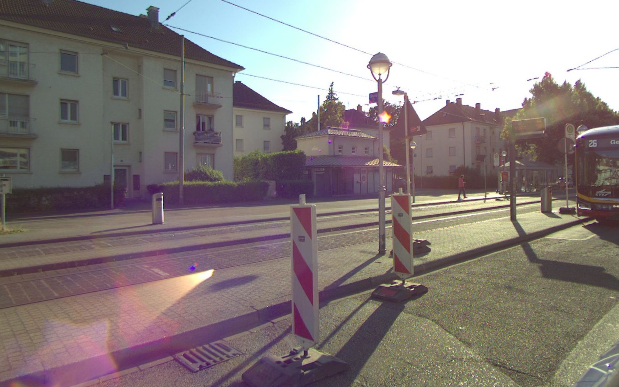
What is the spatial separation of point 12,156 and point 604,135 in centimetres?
2763

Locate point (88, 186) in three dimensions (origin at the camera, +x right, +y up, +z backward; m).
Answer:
(-13.75, 0.42, -23.51)

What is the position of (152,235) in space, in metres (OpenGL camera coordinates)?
(-4.53, -1.18, -11.04)

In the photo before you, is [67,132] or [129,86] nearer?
[67,132]

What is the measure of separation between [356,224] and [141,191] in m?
18.7

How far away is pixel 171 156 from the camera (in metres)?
27.5

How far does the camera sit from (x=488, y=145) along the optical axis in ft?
214

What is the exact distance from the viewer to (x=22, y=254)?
27.6 ft

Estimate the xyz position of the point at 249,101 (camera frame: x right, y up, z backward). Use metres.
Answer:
(-7.64, 11.12, -48.37)

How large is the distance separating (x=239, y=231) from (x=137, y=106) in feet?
62.9

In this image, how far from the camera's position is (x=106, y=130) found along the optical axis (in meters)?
24.7

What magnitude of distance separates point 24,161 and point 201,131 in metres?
11.8

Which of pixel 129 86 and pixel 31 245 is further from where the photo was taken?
pixel 129 86

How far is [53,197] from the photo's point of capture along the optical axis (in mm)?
18838

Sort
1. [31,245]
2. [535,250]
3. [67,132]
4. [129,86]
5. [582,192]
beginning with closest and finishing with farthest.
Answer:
[535,250] < [31,245] < [582,192] < [67,132] < [129,86]

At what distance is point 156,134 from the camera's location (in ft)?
86.7

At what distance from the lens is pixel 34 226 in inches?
525

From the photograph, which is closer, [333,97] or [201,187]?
[201,187]

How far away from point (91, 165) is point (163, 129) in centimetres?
533

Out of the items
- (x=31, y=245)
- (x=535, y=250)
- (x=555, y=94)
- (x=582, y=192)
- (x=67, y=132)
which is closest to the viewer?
(x=535, y=250)

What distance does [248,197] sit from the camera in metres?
26.8

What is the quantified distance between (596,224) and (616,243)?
3.97 meters

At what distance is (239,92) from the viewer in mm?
49357
